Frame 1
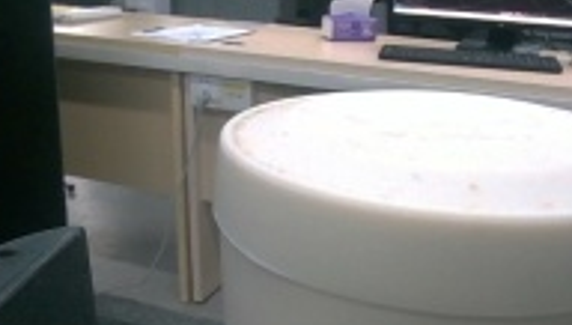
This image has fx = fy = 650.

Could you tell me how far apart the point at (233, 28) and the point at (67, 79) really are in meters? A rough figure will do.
0.5 m

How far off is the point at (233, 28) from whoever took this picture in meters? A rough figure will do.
2.1 m

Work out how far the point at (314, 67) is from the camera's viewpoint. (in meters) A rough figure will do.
1.5 m

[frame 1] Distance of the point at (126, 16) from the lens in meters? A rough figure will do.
2.2 m

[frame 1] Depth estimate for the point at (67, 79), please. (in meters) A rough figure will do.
1.9 m

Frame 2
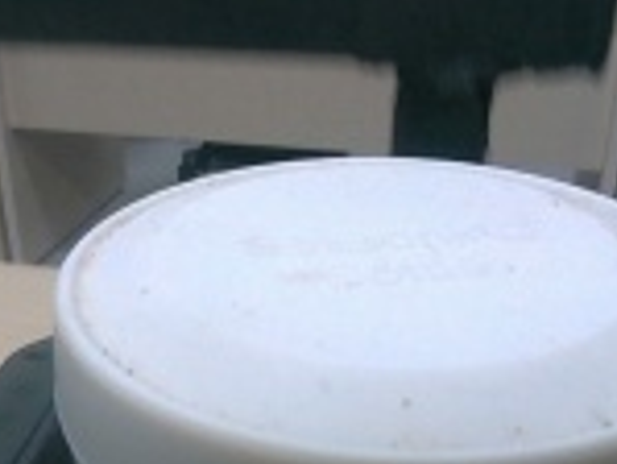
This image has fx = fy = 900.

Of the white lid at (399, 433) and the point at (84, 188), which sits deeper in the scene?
the point at (84, 188)

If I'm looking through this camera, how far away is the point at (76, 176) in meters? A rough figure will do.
2.1 m

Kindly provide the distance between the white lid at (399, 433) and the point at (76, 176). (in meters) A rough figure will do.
2.1 m

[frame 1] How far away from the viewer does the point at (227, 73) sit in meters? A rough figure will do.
1.6 m

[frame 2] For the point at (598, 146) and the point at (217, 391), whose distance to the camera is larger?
the point at (598, 146)

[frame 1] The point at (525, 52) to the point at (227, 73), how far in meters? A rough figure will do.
0.8 m

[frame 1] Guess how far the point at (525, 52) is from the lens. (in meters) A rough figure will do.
1.7 m

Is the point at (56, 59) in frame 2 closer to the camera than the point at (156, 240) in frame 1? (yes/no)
yes

